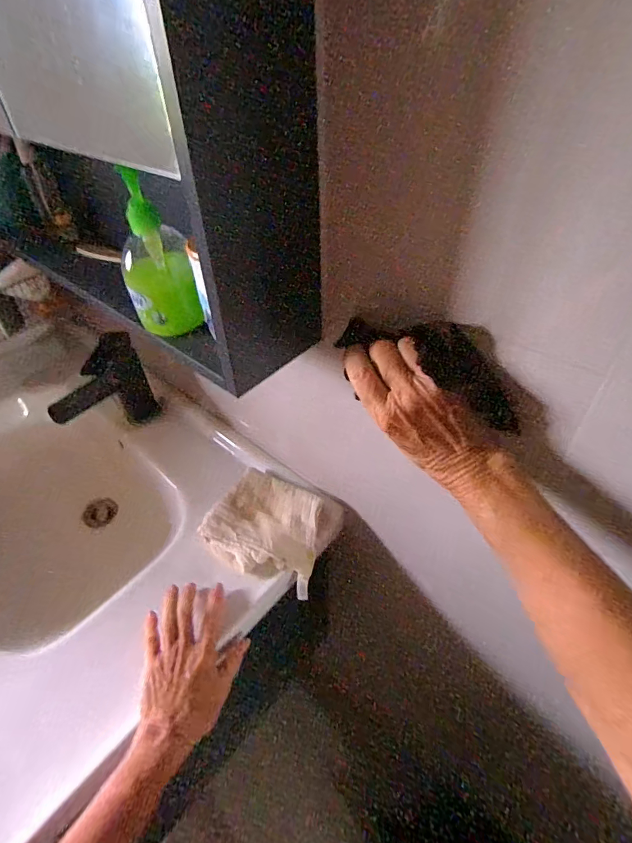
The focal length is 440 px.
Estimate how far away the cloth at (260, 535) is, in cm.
59.1
